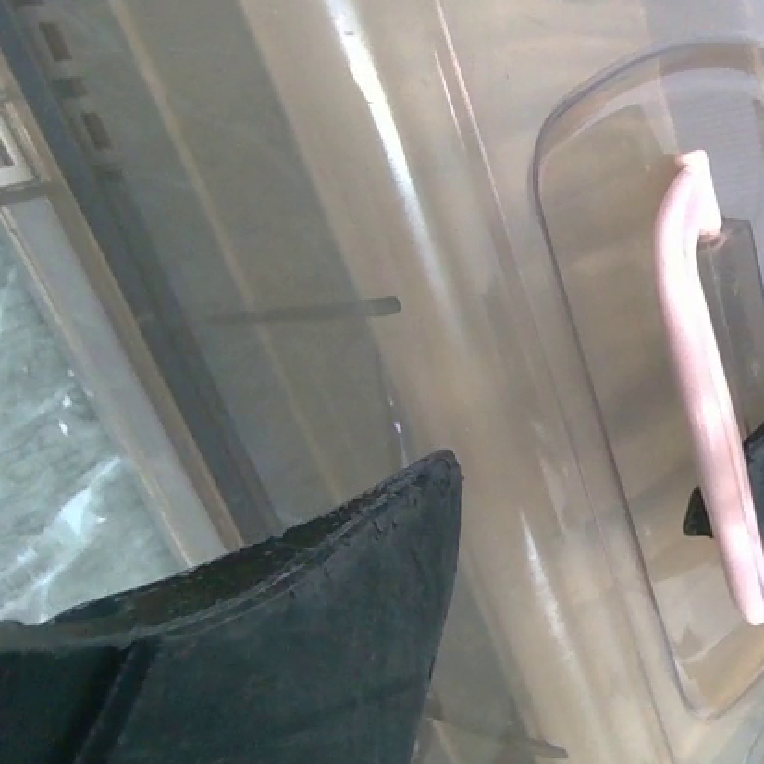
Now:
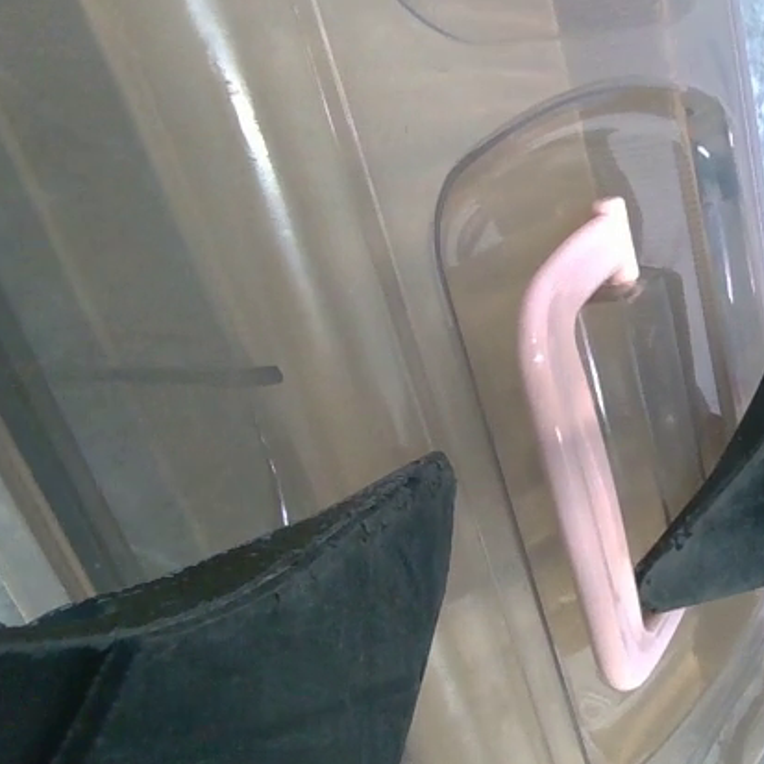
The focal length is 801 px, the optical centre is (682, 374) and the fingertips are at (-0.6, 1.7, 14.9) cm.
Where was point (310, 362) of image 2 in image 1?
[427, 308]
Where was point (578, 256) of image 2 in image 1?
[665, 208]
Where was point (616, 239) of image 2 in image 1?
[700, 192]
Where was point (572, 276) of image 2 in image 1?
[660, 228]
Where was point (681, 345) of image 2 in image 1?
[763, 295]
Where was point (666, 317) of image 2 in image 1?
[751, 266]
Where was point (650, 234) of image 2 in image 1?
[732, 186]
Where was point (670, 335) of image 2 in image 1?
[754, 284]
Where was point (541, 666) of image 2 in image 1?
[640, 610]
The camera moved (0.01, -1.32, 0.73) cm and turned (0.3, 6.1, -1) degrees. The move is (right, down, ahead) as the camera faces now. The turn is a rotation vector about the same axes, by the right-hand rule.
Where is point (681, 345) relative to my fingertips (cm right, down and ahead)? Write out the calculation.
Match in image 1: (763, 295)
Lens distortion: small
Without the rotation = (763, 295) rotated by (-0.3, -6.1, 1) degrees = (679, 300)
Disparity in y = 300 − 345 = -45 px
Pixels from centre = 300 − 374 = -74 px
Depth = (focal length × move down − pixels from centre × move ahead) / disparity = (801 × (-1.32) − (-74) × 0.73) / (-45) = (-1057.32 − (-54.02)) / (-45) = -1003.3 / (-45) = 22.3 cm
Right of the camera = (x − centre x) × depth / focal length = (681 − 682) × 22.3 / 801 = 0.0 cm
Down from the camera = (y − centre y) × depth / focal length = (345 − 374) × 22.3 / 801 = -0.8 cm
From the fingertips = (right, down, depth) − fingertips = (0.0, -0.8, 22.3) − (-0.6, 1.7, 14.9) = (0.6, -2.5, 7.4) cm
Between the fingers? no
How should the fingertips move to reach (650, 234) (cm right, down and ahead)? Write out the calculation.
Match in image 1: (732, 186)
Lens distortion: small
Without the rotation = (732, 186) rotated by (-0.3, -6.1, 1) degrees = (650, 191)
Disparity in y = 191 − 234 = -43 px
Pixels from centre = 191 − 374 = -183 px
Depth = (focal length × move down − pixels from centre × move ahead) / disparity = (801 × (-1.32) − (-183) × 0.73) / (-43) = (-1057.32 − (-133.59)) / (-43) = -923.73 / (-43) = 21.5 cm
Right of the camera = (x − centre x) × depth / focal length = (650 − 682) × 21.5 / 801 = -0.9 cm
Down from the camera = (y − centre y) × depth / focal length = (234 − 374) × 21.5 / 801 = -3.8 cm
From the fingertips = (right, down, depth) − fingertips = (-0.9, -3.8, 21.5) − (-0.6, 1.7, 14.9) = (-0.3, -5.5, 6.6) cm
Between the fingers? no
